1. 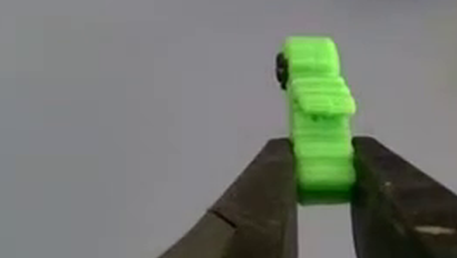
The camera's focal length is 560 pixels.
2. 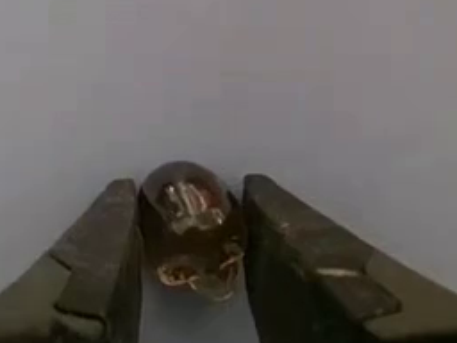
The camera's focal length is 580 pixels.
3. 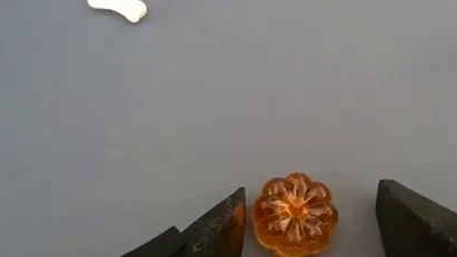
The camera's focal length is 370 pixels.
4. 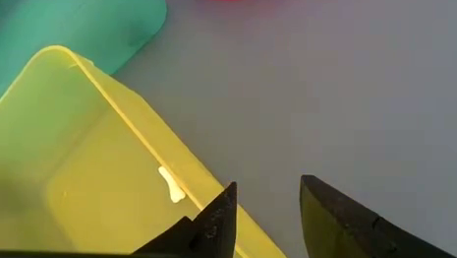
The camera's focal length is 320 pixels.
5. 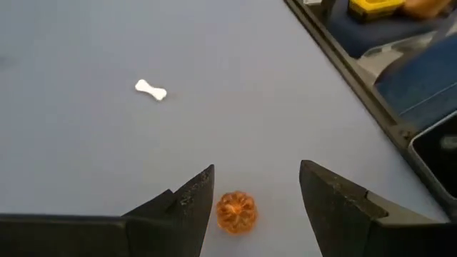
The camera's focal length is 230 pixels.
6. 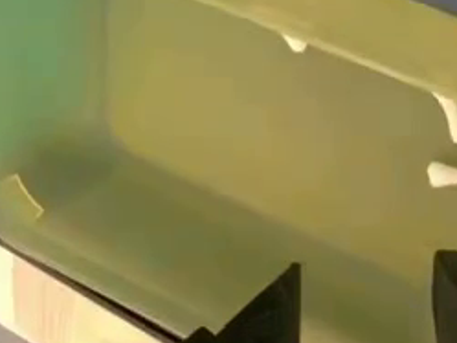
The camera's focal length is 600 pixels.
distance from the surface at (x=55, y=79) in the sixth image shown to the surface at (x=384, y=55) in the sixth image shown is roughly 14.9cm
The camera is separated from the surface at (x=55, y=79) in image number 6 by 23.9cm.
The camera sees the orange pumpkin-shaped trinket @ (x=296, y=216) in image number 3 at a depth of 9.6cm.
